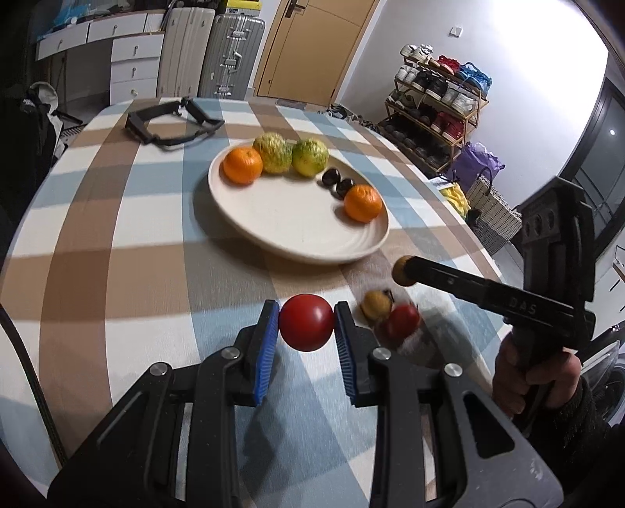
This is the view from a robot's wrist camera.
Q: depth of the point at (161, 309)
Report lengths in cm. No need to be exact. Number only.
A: 14
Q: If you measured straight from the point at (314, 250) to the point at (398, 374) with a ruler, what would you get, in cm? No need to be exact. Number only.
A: 16
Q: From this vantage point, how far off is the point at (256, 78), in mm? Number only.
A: 1799
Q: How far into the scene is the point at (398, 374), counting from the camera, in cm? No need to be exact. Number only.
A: 7
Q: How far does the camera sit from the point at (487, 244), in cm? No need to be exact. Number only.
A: 94
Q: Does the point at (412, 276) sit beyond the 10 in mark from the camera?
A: no
